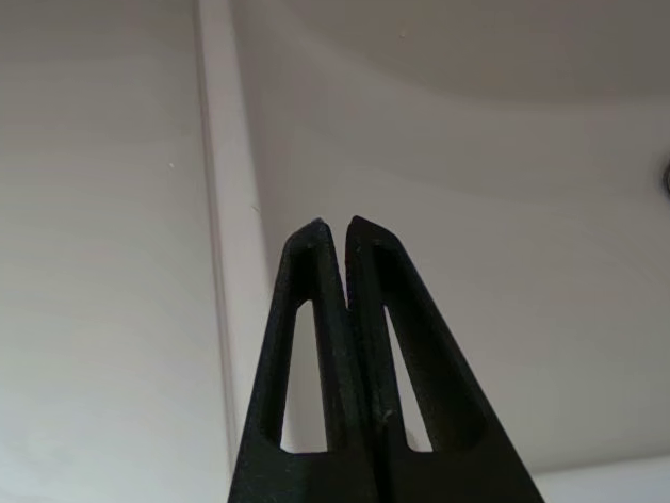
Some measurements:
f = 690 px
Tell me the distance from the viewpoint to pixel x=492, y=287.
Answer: about 15.2 inches
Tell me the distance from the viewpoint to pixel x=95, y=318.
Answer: about 12.0 inches
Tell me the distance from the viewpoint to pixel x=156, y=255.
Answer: about 12.8 inches
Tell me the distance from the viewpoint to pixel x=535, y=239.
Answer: about 16.2 inches
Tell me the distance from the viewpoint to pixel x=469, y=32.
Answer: about 17.5 inches
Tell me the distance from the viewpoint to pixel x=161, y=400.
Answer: about 11.1 inches
